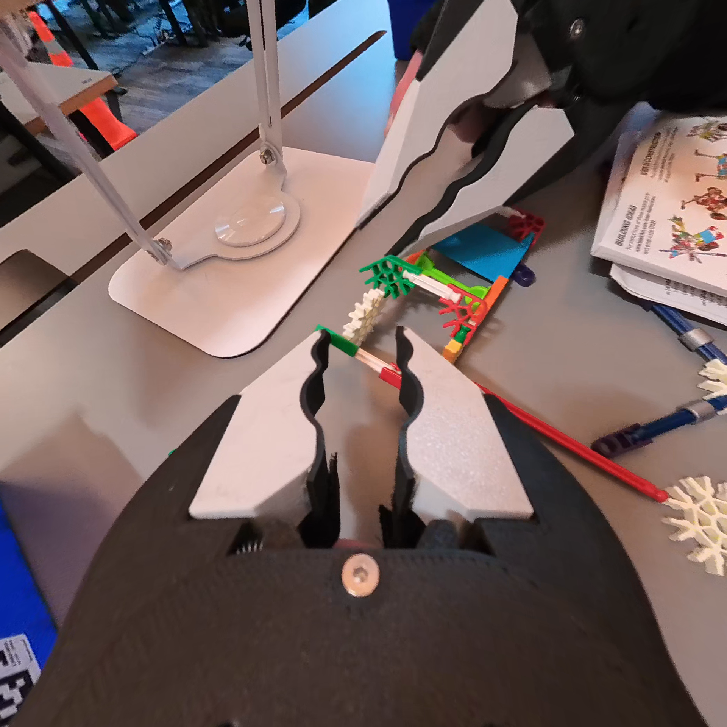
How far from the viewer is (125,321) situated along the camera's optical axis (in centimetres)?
23.6

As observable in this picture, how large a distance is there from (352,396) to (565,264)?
16.6 centimetres

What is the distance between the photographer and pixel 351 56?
1.393 ft

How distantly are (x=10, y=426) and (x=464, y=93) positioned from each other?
0.33 meters

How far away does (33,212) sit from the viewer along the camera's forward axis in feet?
1.10

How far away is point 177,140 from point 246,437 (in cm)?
45.8

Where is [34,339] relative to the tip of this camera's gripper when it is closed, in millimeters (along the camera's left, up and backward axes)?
(260, 3, -89)

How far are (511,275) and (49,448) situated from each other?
12.45 inches

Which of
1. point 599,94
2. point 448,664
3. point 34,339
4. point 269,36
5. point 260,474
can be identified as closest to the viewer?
point 448,664

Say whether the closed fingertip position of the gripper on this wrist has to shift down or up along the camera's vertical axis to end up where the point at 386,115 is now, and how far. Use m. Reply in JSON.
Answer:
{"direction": "up", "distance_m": 0.254}

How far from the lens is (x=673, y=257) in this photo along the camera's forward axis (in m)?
0.16

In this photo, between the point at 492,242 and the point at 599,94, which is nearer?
the point at 599,94

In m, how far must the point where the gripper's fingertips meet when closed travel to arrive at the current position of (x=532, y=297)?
0.12

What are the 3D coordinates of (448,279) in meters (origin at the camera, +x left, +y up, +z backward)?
(-0.055, 0.054, -0.197)

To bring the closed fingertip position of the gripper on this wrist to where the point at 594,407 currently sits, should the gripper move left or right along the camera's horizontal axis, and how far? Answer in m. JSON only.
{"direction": "right", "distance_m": 0.119}

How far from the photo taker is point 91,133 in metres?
1.36

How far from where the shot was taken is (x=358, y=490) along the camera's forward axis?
0.15 metres

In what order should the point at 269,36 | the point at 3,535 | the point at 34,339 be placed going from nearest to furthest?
the point at 3,535 → the point at 269,36 → the point at 34,339

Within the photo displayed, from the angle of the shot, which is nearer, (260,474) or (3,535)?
(260,474)

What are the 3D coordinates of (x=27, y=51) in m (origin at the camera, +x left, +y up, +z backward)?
(0.130, 0.121, -0.118)

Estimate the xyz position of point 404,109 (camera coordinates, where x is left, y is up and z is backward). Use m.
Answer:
(-0.019, 0.114, -0.137)

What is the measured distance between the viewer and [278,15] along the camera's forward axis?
1938 millimetres

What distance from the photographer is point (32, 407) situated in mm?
209

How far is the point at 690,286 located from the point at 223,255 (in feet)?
1.01

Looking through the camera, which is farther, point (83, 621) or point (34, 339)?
point (34, 339)

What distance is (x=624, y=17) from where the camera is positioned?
4.78 inches

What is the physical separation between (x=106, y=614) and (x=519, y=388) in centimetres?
17.6
